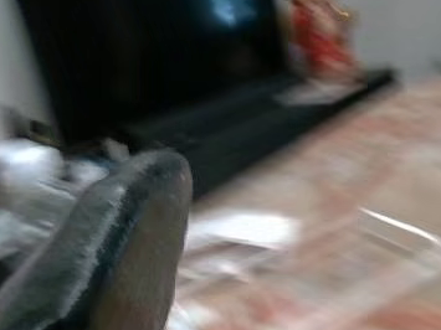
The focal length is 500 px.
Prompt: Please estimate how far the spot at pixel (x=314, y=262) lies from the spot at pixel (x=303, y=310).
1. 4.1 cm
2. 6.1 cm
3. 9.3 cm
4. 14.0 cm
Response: 2

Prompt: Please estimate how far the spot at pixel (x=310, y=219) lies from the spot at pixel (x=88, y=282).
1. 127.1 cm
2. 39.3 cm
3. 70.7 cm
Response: 2

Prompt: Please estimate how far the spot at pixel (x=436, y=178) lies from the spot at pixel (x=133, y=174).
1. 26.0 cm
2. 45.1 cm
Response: 2

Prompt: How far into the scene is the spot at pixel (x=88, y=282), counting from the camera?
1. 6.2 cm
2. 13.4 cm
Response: 1

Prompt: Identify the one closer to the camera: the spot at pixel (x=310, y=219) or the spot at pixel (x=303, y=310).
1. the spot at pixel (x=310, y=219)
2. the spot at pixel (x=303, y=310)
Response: 2

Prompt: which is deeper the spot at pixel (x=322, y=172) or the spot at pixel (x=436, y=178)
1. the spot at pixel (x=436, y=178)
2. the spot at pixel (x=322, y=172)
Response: 2

